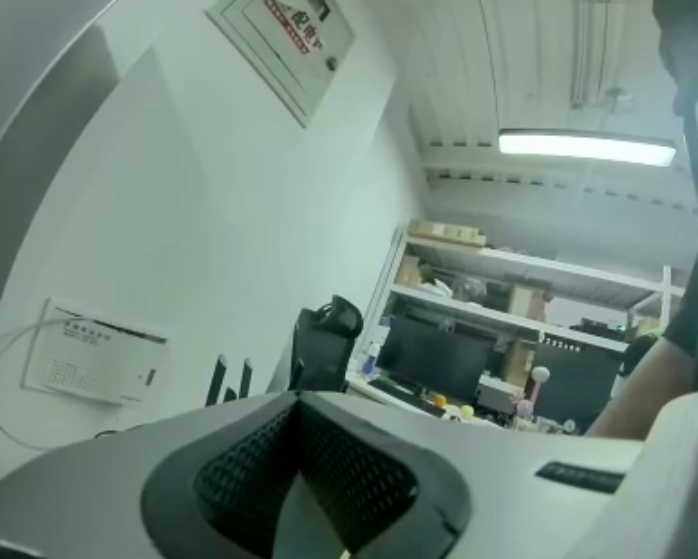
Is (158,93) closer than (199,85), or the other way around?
(158,93)

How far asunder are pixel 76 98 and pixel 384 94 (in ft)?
4.307

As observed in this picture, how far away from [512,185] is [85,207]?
10.619 feet

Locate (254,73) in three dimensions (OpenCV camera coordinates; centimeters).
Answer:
(-25.0, -58.3, 61.2)

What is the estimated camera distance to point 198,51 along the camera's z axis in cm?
46.4

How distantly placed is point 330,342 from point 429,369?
0.700m

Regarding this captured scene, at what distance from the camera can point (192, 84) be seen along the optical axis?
19.11 inches

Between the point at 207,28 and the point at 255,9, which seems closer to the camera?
the point at 207,28

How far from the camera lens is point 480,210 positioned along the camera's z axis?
2.643 meters

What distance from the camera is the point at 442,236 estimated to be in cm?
203.8

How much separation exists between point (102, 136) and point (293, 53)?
2.127 feet

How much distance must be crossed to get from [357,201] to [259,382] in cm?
116.2

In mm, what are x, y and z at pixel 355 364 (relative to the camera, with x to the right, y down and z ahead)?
(48, 548, 1753)

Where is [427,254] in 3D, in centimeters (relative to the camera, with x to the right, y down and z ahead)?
(67.5, -21.0, 233.7)

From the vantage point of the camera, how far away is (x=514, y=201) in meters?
2.537

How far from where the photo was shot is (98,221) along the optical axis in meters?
0.410

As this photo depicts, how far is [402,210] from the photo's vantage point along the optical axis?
2.325 metres

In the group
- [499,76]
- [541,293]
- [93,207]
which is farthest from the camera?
[541,293]

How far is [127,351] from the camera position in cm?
50.8

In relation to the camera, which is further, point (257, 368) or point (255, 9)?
point (257, 368)

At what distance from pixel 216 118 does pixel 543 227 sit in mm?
2907

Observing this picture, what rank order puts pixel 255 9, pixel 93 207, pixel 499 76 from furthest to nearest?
pixel 499 76 → pixel 255 9 → pixel 93 207

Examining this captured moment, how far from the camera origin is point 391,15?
1.136 meters
